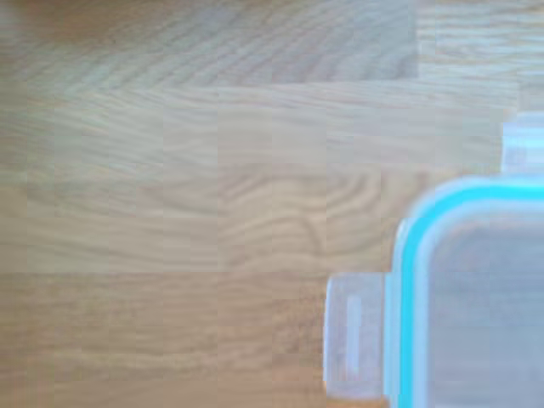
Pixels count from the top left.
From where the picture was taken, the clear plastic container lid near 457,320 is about 252 millimeters away.
